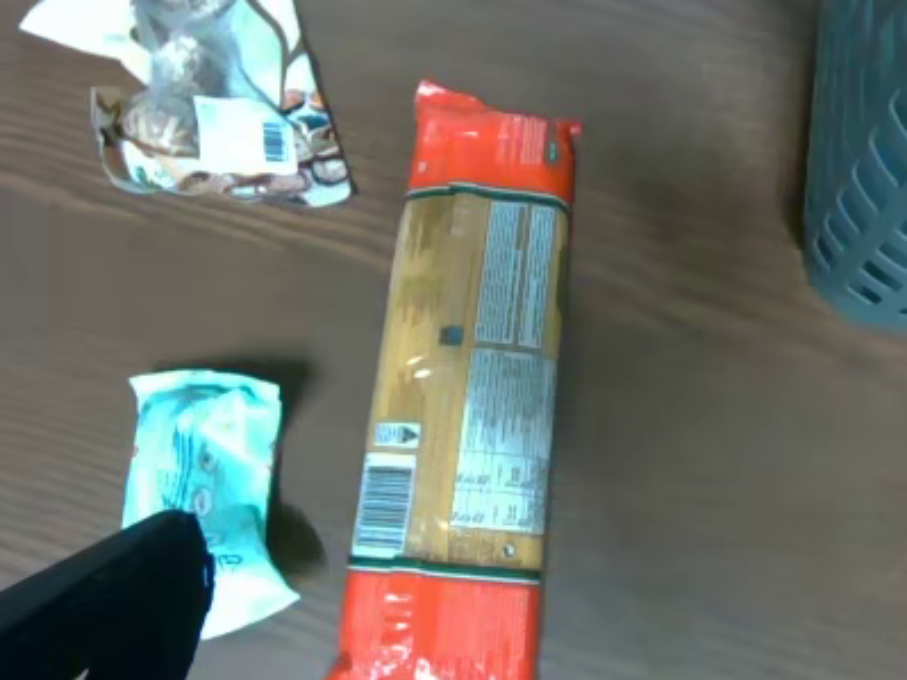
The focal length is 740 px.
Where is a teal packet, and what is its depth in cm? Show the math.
Position in the image: (205, 440)
Opposite edges: (194, 371), (216, 636)
Span in the image = sqrt((216 - 194)**2 + (636 - 371)**2) = 266 px
Physical span ~ 11.5 cm
Distance from the camera = focal length * physical span / span in the image = 740 * 11.5 / 266 = 32.0 cm
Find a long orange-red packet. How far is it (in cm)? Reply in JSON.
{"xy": [444, 592], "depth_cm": 30.8}
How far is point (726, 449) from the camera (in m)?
0.367
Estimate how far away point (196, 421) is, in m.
0.318
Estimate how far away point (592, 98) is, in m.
0.439
